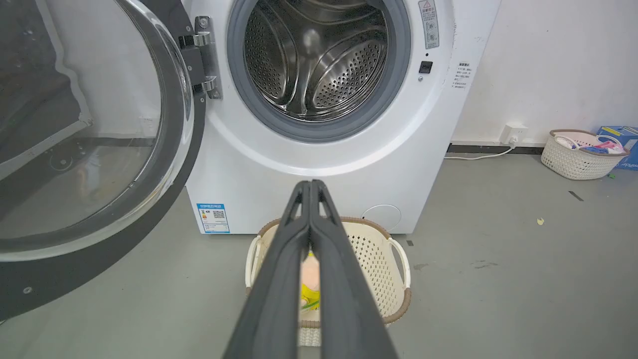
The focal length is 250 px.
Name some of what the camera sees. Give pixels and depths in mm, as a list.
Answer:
- wall socket (513,133): 1111 mm

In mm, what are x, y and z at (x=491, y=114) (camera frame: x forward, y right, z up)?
(1095, 808, 271)

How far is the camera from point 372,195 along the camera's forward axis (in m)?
0.618

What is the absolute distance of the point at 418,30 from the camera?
1.406 ft

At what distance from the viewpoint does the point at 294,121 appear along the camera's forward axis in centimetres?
54.2

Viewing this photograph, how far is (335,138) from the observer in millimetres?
546

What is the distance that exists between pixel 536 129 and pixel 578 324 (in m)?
0.958

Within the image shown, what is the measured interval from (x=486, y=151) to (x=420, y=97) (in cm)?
93.7

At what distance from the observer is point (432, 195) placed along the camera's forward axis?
916mm

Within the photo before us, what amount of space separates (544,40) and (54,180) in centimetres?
148.9

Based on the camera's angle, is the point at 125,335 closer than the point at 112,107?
No

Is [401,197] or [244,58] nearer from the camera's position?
[244,58]

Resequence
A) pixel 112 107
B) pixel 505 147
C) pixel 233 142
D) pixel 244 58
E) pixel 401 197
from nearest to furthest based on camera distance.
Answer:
1. pixel 112 107
2. pixel 244 58
3. pixel 233 142
4. pixel 401 197
5. pixel 505 147

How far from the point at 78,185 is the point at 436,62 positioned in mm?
604

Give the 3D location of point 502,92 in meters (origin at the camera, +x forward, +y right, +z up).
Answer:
(1.038, 0.820, 0.356)

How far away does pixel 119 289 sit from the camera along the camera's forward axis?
568 mm

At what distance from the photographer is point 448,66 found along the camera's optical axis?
0.448m

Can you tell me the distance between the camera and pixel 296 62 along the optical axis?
790 mm
